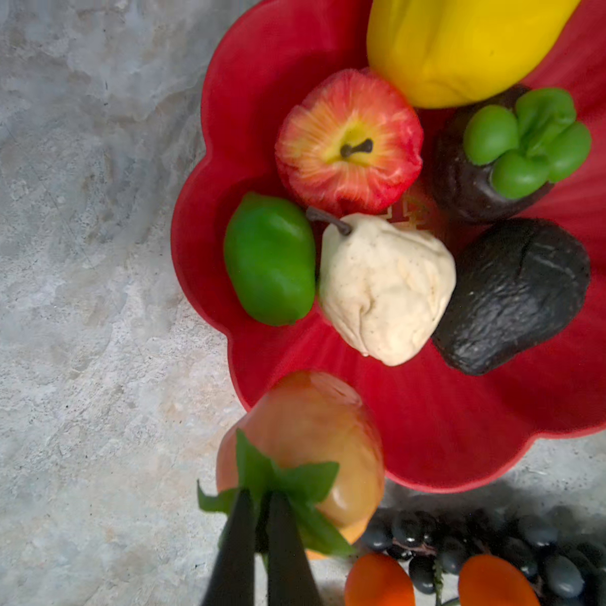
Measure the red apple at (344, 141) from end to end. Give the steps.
True size ≈ 5.9 cm
Endpoints: (305, 98), (397, 200)
Size in pixels = √((397 - 305)² + (200 - 98)²) = 137 px
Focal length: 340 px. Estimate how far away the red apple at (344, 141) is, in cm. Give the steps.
Depth = focal length · true size / size in pixels = 340 · 5.9 / 137 = 14.6 cm
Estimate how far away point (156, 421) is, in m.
0.240
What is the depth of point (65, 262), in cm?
23.6
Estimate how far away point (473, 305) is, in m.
0.166
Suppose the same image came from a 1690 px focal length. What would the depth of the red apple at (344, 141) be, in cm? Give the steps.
Depth = focal length · true size / size in pixels = 1690 · 5.9 / 137 = 72.8 cm
